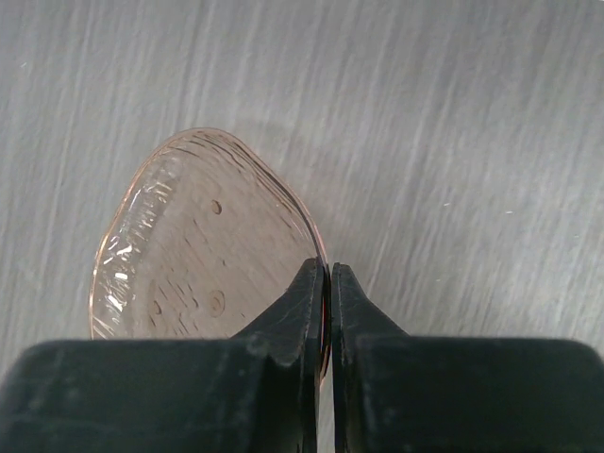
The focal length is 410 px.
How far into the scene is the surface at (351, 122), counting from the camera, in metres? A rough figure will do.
0.22 metres
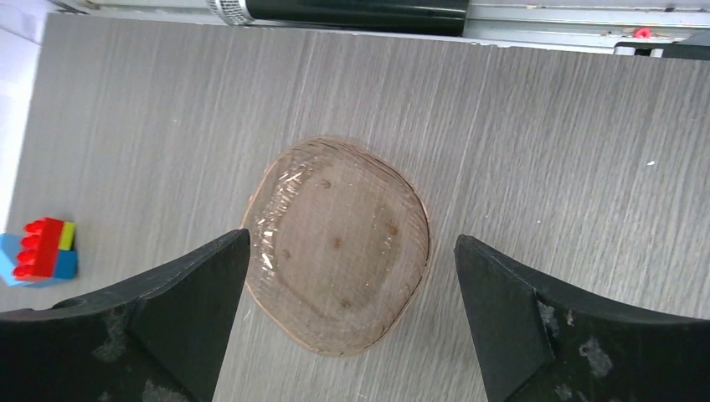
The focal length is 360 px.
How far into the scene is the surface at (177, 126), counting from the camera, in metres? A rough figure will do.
0.35 metres
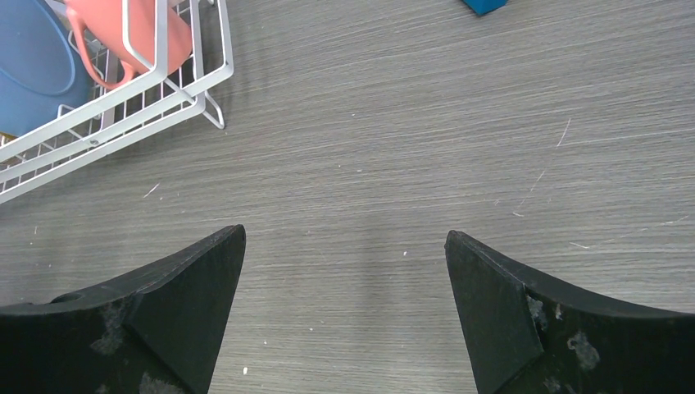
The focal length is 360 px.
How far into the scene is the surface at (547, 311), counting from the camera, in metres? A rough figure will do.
0.07 metres
